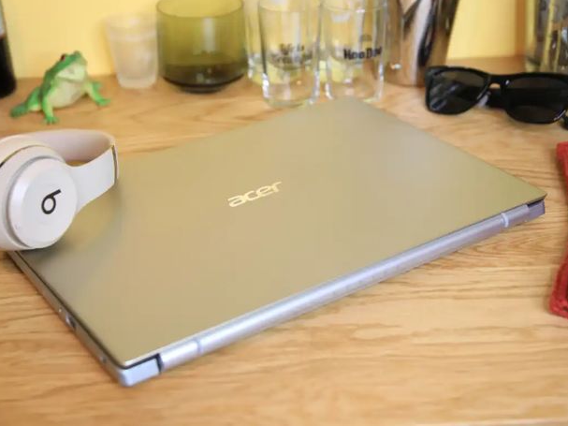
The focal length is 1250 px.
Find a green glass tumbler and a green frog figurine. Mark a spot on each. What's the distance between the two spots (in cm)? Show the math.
Green glass tumbler: pixel (201, 39), depth ≈ 104.2 cm
Green frog figurine: pixel (61, 88), depth ≈ 102.2 cm
Difference across the image ≈ 12.2 cm
Depth difference = 104.2 - 102.2 = 2.0 cm
Total distance = sqrt(difference across the image^2 + depth difference^2) = sqrt(12.2^2 + 2.0^2) = 12.4 cm
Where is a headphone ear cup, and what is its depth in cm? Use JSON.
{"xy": [3, 186], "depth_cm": 78.4}
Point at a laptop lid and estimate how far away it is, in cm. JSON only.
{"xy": [259, 223], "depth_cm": 82.8}
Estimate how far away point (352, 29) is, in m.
1.016
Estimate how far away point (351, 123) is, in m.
0.940
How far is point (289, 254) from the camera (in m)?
0.801
